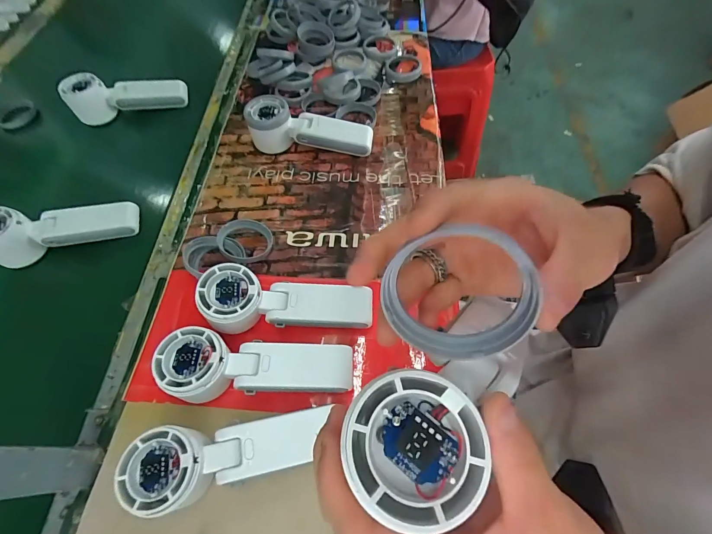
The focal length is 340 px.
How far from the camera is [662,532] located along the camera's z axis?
211 mm

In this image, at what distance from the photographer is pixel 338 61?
1.849ft

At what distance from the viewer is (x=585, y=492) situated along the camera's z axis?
0.688 feet

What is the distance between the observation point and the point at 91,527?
276 mm

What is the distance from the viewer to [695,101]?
115.3cm

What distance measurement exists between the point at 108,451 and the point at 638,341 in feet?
1.505

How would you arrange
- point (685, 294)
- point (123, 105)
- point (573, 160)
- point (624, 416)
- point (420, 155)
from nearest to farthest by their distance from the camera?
point (685, 294) < point (624, 416) < point (420, 155) < point (123, 105) < point (573, 160)

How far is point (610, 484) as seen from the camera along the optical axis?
0.254m

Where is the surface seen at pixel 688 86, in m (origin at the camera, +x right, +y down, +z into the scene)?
(1.471, -0.799, 1.514)

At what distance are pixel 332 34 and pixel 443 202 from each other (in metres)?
0.578

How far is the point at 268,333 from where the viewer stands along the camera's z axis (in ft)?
1.153

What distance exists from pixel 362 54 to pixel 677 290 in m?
0.542

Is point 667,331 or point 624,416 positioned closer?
point 667,331

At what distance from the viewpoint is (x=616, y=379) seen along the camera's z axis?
11.51 inches

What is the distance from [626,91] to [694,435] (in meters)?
1.916

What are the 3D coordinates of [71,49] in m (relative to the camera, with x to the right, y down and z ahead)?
(-1.148, -0.875, 1.381)

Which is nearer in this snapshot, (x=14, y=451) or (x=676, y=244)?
(x=14, y=451)

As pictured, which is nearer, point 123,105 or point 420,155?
point 420,155

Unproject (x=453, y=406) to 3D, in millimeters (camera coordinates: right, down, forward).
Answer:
(39, 56, 137)

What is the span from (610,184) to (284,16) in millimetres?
1383

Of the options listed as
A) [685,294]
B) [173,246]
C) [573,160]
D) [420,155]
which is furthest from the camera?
[573,160]

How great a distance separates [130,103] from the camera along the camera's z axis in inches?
20.53

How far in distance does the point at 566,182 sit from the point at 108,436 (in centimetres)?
160.3
